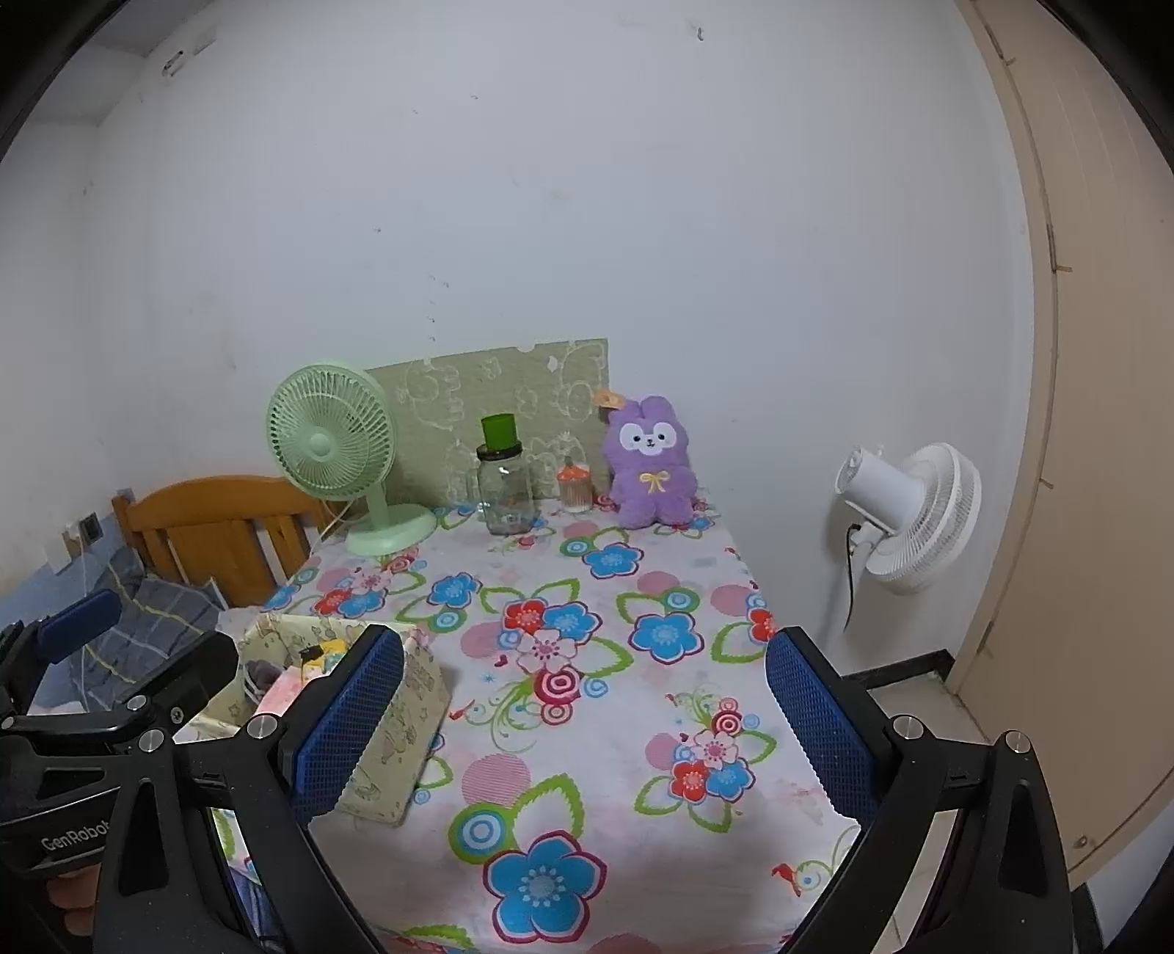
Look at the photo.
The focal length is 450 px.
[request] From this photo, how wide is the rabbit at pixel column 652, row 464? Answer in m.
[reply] 0.128 metres.
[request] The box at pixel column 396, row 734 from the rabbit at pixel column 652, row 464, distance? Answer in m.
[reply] 0.523 metres.
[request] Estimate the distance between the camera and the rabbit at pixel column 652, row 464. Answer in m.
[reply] 0.687 metres.
